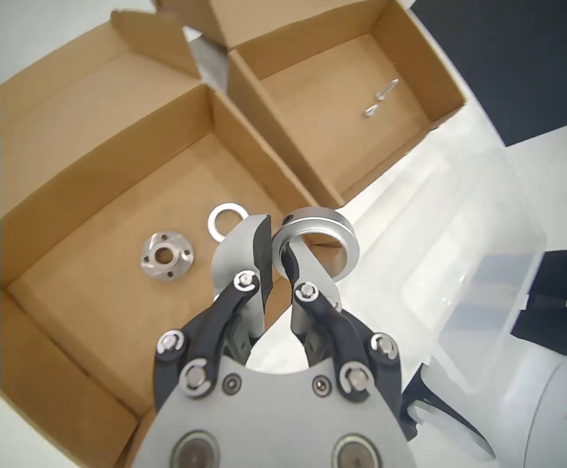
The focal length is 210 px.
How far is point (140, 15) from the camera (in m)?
0.216
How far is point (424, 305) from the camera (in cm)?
34.0
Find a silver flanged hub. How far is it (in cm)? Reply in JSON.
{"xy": [152, 254], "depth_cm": 21.9}
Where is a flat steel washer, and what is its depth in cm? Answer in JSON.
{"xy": [211, 222], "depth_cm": 24.8}
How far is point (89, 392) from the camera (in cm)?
19.4
